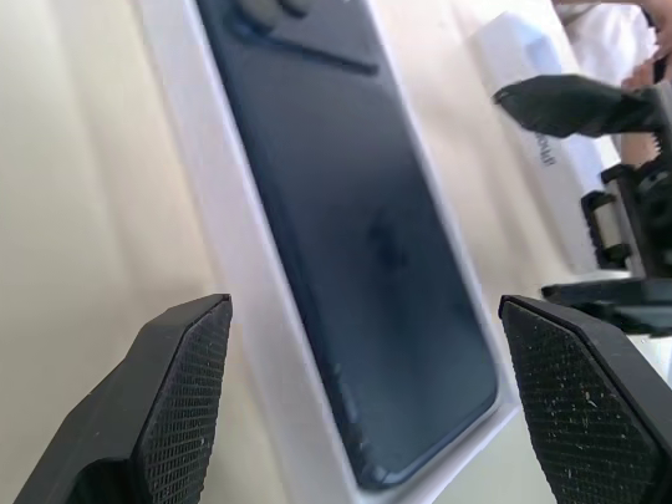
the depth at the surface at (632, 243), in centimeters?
Roughly 21.1 centimeters
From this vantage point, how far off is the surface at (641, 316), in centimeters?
Roughly 17.3 centimeters
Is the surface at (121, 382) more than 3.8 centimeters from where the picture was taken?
Yes
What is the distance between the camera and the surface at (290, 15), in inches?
Roughly 6.2 inches
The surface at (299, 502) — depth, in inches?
Roughly 4.7 inches
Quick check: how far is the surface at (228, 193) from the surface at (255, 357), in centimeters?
Roughly 4.2 centimeters
